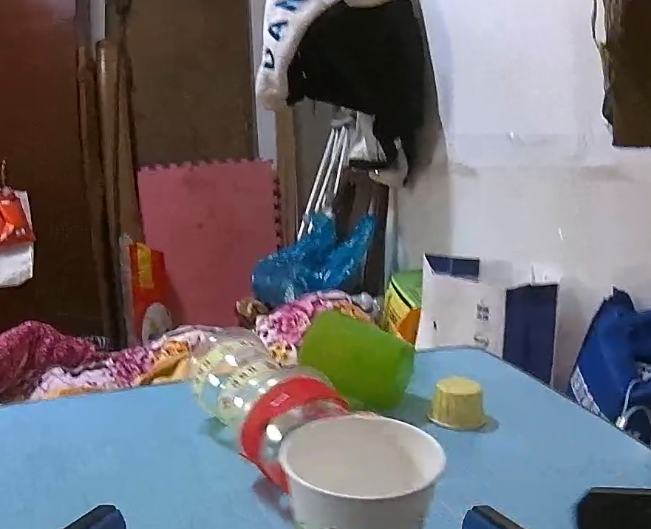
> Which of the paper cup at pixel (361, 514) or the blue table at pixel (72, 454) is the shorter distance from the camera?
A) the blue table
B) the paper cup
B
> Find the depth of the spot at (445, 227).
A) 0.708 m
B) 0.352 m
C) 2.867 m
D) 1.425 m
D
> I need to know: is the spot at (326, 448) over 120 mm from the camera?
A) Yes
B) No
A
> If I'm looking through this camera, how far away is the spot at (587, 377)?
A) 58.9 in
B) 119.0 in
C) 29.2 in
C
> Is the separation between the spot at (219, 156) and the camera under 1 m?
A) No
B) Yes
A
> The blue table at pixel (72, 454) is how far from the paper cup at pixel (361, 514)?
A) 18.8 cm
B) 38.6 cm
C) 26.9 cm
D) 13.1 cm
C
